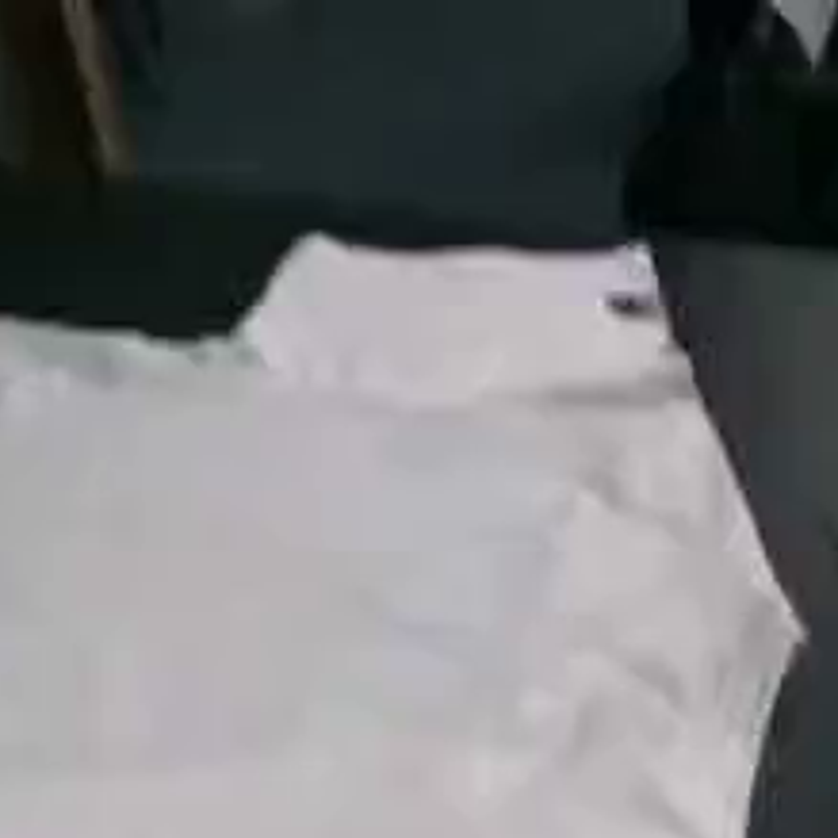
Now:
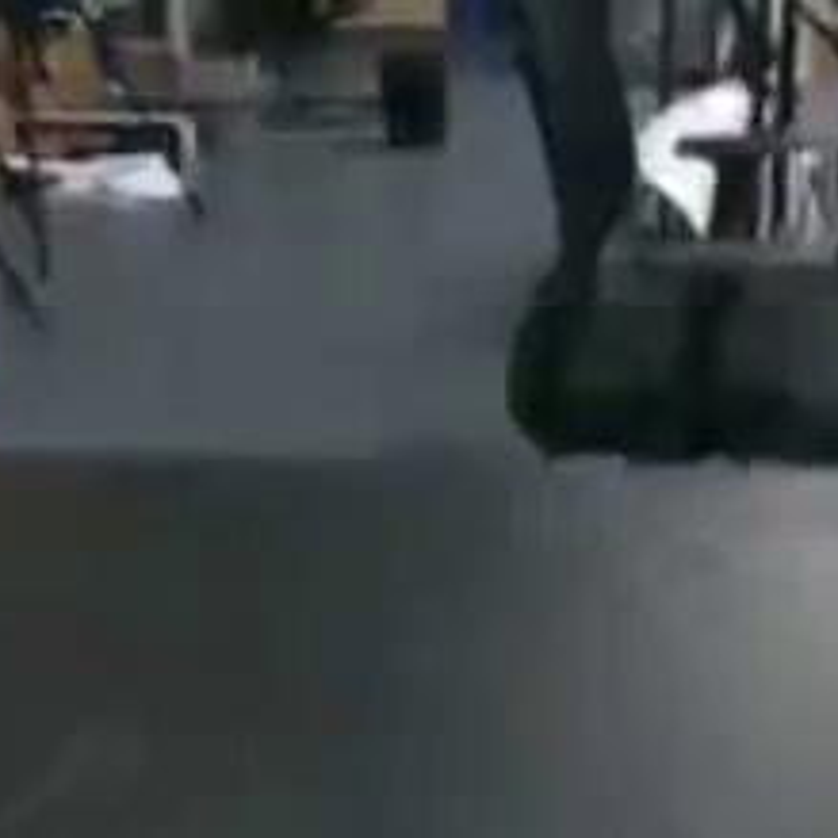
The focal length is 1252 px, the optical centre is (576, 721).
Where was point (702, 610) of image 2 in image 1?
[823, 356]
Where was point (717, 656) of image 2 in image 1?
[832, 385]
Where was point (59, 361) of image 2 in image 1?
[168, 136]
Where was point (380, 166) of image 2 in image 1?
out of view
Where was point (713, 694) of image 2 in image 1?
[828, 408]
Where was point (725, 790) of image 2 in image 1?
[834, 463]
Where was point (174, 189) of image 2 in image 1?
out of view
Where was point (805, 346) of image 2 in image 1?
out of view
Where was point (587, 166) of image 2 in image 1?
out of view
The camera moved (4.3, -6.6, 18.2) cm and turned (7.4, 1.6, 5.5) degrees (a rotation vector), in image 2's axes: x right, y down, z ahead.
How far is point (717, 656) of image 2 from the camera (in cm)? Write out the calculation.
Match in image 1: (832, 385)
Lens distortion: small
Without the rotation = (832, 385) rotated by (-7.4, -1.6, -5.5) degrees = (765, 534)
Parallax in y = 534 - 656 = -122 px
Pixels from centre = 534 - 721 = -187 px
Depth = (focal length × move down - pixels from centre × move ahead) / parallax = (1252 × (-6.6) - (-187) × 18.2) / (-122) = (-8263.2 - (-3403.4)) / (-122) = -4859.8 / (-122) = 39.8 cm
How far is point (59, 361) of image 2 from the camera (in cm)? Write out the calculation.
Match in image 1: (168, 136)
Lens distortion: small
Without the rotation = (168, 136) rotated by (-7.4, -1.6, -5.5) degrees = (105, 359)
Parallax in x = 105 - 59 = 46 px
Pixels from centre = 105 - 576 = -471 px
Depth = (focal length × move right - pixels from centre × move ahead) / parallax = (1252 × 4.3 - (-471) × 18.2) / 46 = (5383.6 - (-8572.2)) / 46 = 13955.8 / 46 = 303.4 cm
